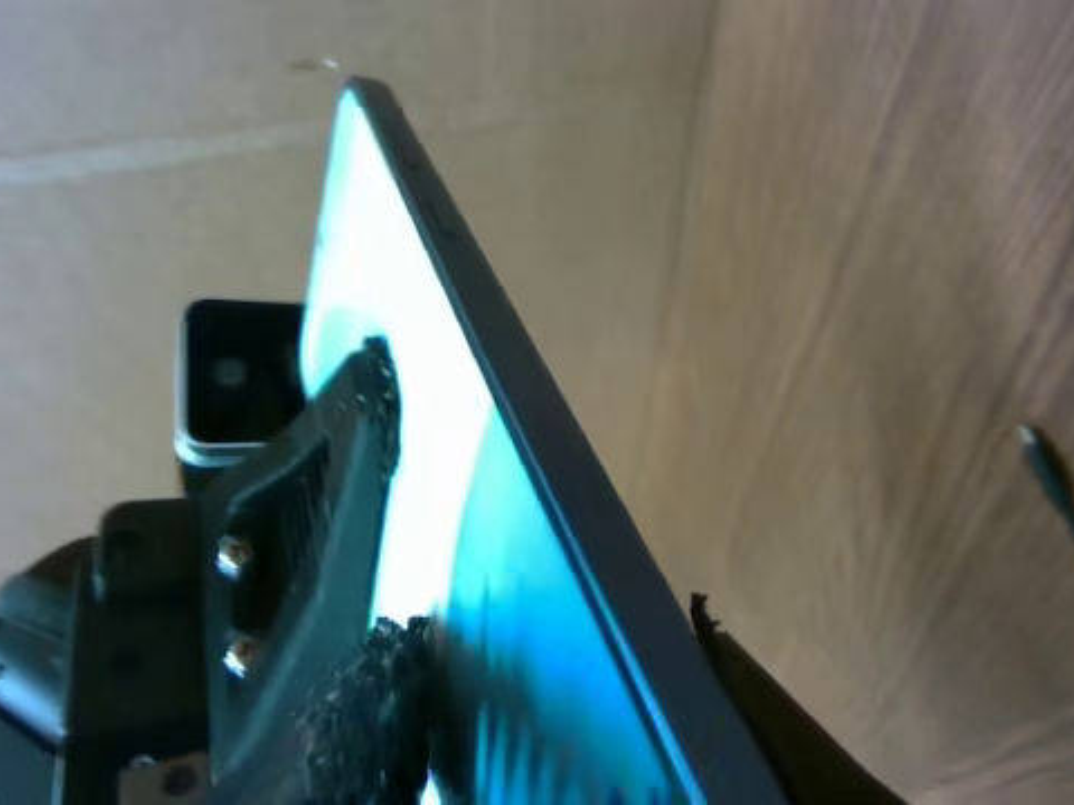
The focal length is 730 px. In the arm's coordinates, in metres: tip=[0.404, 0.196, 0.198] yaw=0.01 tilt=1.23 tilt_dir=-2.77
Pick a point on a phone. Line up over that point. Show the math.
Phone: pixel (493, 515)
Going straight down, the gripper lands: right of the image
Offset right in the image ~ -0.009 m
Offset up in the image ~ 0.024 m
Image right, in the arm's axes = (cos(yaw), sin(yaw)) = (cos(0.01), sin(0.01)) = (1.000, 0.010)
Image up, in the arm's axes = (-sin(yaw), cos(yaw)) = (-0.010, 1.000)
Move = offset right * image right + offset up * image up = -0.009 * (1.000, 0.010) + 0.024 * (-0.010, 1.000) = (-0.009, 0.024) m
Target = tip + move = (0.404, 0.196) + (-0.009, 0.024) = (0.395, 0.220) m
Distance to move = sqrt((-0.009)**2 + 0.024**2) = 0.026 m
Lined up already (within 0.02 m)? 0.026 >= 0.02, so no
